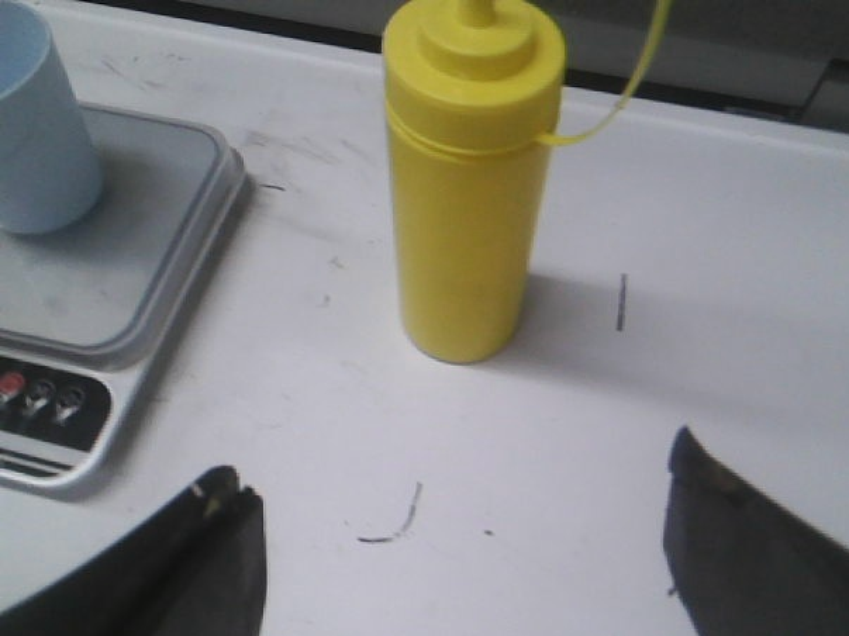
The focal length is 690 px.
[INFO] lateral correction for the scale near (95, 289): left 0.167 meters
[INFO] left/right shift for the cup near (51, 176): left 0.179 meters
[INFO] tool tip to the bottle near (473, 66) along axis: 0.128 meters
